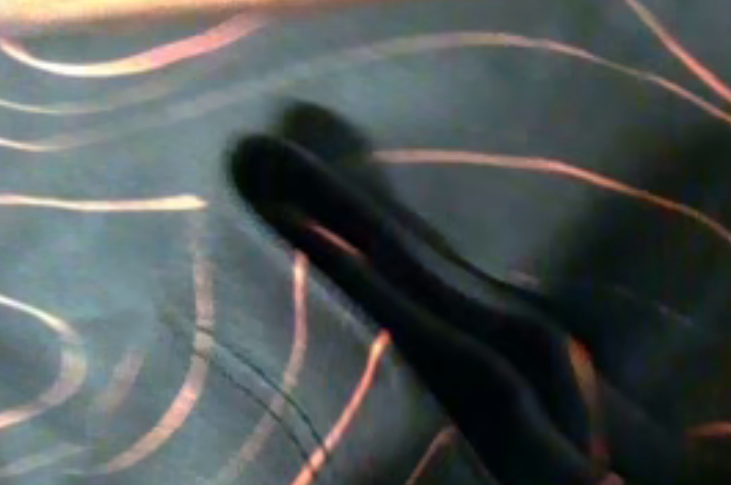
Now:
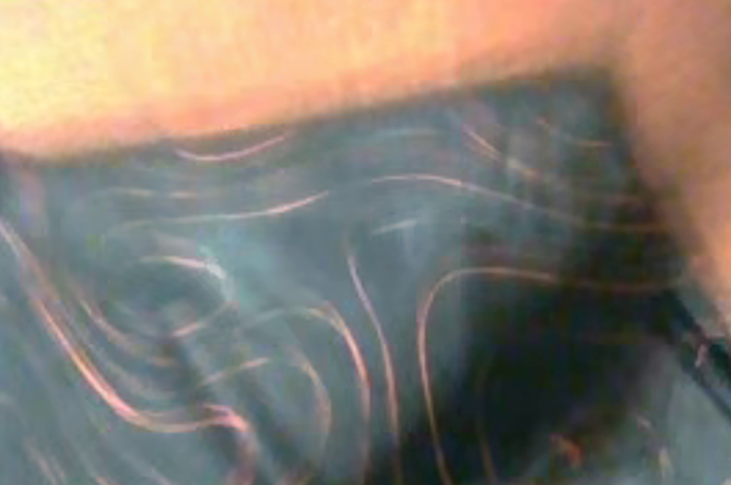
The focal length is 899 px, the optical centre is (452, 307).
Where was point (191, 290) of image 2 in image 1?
[1, 350]
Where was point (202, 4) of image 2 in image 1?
out of view
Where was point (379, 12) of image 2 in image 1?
out of view
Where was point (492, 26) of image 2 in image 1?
out of view
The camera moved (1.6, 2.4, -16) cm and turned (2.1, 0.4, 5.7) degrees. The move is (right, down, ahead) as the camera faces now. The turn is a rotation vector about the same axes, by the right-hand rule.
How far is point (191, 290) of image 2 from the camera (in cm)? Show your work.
Same point in image 1: (1, 350)
Lens distortion: small
Corrected for the turn = (1, 350) rotated by (-2.1, -0.4, -5.7) degrees = (0, 429)
Shift in x = 0 - 191 = -191 px
Pixels from centre = 0 - 452 = -452 px
Depth = (focal length × move right - pixels from centre × move ahead) / shift = (899 × 1.6 - (-452) × (-16)) / (-191) = (1438.4 - 7232) / (-191) = -5793.6 / (-191) = 30.3 cm
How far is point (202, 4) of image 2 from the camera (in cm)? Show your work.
Same point in image 1: out of view, so can't triangulate
Estimated depth ≈ 29.9 cm
